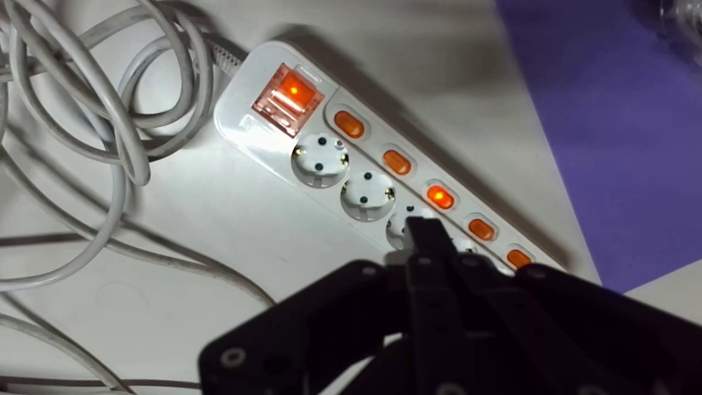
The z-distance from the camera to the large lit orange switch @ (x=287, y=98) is 0.256 m.
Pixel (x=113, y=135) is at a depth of 0.293 m.
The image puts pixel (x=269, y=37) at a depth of 0.276 m.
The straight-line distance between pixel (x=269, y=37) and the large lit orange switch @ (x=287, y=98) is 0.053 m.
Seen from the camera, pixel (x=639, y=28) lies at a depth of 0.284 m.
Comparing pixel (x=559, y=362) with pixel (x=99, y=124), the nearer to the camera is pixel (x=559, y=362).
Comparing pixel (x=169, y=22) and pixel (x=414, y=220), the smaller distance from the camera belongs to pixel (x=414, y=220).
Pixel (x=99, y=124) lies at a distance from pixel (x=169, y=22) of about 0.098 m.
